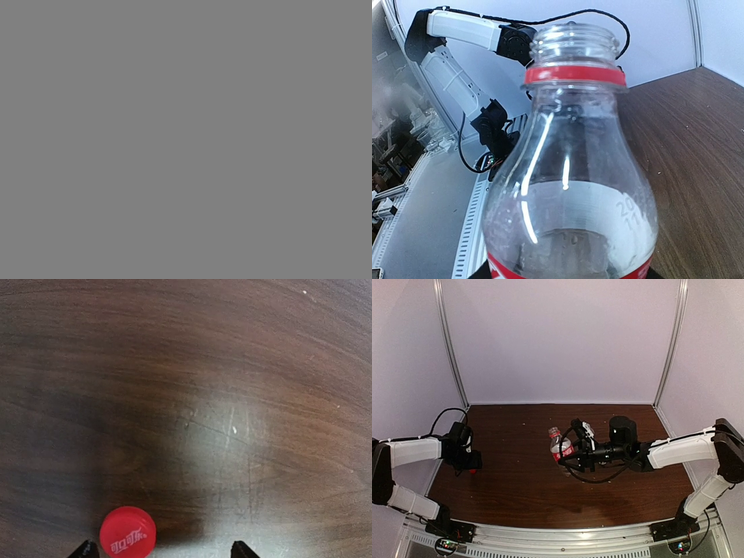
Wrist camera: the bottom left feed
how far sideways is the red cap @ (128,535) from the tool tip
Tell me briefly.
Best guess: 1.8 cm left.

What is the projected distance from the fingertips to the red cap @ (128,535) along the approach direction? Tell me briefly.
The red cap @ (128,535): 1.4 cm.

